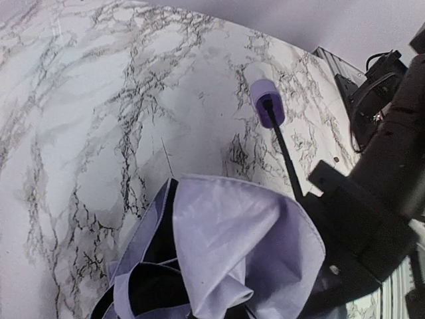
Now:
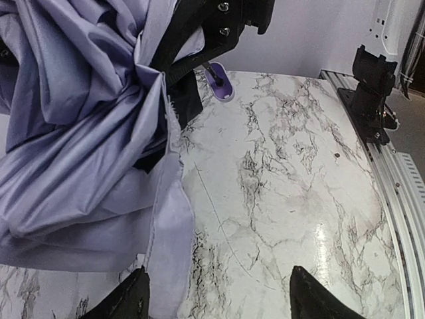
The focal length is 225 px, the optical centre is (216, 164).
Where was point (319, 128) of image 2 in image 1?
[318, 119]
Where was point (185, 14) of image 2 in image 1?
moved
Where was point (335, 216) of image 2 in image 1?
hidden
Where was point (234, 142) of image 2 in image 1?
[219, 117]
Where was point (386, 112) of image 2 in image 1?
[379, 117]
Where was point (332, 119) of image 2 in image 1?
[331, 111]
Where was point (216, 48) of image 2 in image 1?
moved
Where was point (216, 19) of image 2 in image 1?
moved
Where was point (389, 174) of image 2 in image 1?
hidden
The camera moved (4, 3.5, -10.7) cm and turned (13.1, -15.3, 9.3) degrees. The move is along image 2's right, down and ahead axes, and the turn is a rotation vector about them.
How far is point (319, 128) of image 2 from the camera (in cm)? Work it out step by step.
In image 1: (318, 119)
Lens distortion: too large to triangulate
Estimated depth ≈ 38.6 cm
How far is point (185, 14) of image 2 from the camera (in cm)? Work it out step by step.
In image 1: it moved, so can't triangulate
Estimated depth ≈ 9.2 cm
